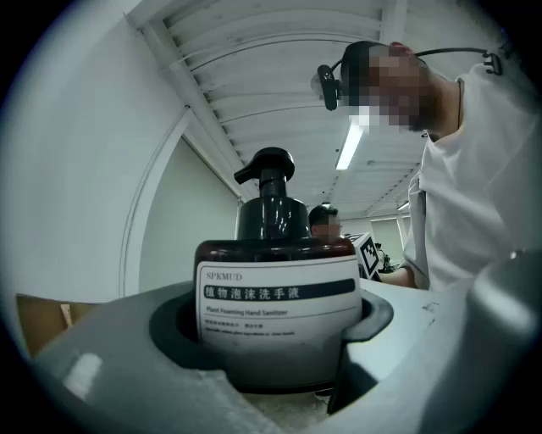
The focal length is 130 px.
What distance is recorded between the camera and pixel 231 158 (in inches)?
72.79

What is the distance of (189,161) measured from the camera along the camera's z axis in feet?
4.311

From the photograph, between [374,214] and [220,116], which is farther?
[374,214]

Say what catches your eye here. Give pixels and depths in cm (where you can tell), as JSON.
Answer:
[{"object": "soap bottle", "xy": [279, 297]}, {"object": "ceiling tube light", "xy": [348, 145], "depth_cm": 132.7}]

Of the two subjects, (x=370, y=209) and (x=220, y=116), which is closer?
(x=220, y=116)

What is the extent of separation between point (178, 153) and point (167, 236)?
892mm

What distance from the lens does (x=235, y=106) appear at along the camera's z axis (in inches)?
47.89

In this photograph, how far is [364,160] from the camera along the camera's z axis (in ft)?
6.580

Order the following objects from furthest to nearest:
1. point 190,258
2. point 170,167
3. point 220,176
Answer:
point 220,176 → point 190,258 → point 170,167

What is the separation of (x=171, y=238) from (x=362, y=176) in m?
3.499

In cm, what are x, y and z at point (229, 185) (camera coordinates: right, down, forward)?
(-77.4, -55.7, 222.6)

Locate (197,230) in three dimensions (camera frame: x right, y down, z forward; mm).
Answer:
(-923, 187, 1445)

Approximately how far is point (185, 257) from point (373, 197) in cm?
460.3

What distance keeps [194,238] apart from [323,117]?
2207 mm

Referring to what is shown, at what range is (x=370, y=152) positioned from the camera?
1800mm

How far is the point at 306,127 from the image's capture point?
4.951ft

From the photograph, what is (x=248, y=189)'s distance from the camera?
106.43 inches

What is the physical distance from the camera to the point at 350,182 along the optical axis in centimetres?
268.4
